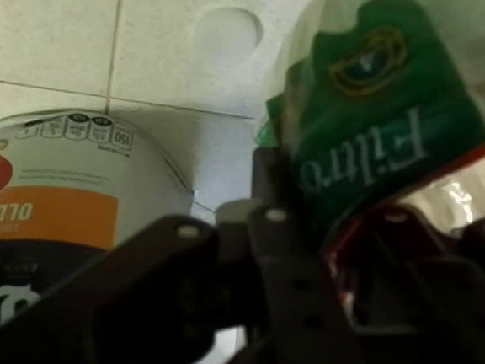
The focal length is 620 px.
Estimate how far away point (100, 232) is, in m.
0.267
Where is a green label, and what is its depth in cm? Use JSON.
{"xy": [378, 123], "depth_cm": 11.9}
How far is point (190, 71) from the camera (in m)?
0.295
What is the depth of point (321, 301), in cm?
9.4
